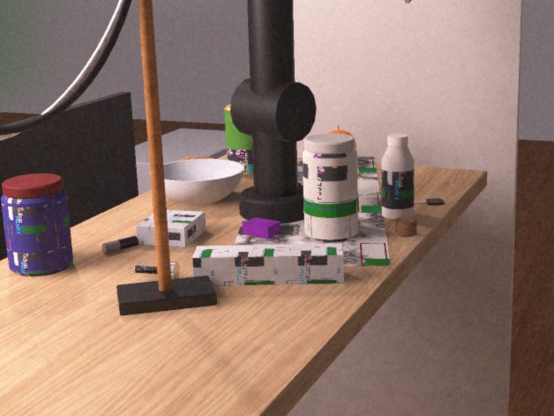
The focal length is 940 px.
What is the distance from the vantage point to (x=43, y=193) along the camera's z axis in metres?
1.179

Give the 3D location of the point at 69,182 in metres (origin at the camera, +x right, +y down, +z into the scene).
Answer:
(-0.392, -0.048, 1.769)

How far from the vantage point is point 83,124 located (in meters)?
1.795

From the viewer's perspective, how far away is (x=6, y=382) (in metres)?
0.914

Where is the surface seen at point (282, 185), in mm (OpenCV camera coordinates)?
(9, -34, 1394)

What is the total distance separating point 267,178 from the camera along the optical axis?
1391 millimetres

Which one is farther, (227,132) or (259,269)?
(227,132)

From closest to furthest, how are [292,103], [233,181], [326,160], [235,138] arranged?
[326,160], [292,103], [233,181], [235,138]

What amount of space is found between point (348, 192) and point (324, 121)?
74.4 centimetres

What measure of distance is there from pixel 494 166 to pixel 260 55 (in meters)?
0.717

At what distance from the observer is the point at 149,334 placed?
1.015m

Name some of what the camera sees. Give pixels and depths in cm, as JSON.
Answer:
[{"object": "bolt", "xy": [153, 269], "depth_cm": 117.4}, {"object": "box", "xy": [270, 264], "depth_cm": 113.9}, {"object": "jar", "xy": [330, 187], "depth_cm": 126.7}]

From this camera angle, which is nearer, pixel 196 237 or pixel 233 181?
pixel 196 237

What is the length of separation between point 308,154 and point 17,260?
1.335ft

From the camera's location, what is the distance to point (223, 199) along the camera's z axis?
5.036 ft

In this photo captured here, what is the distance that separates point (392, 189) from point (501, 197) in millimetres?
581

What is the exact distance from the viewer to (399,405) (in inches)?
83.16

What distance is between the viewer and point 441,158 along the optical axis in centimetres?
191.7
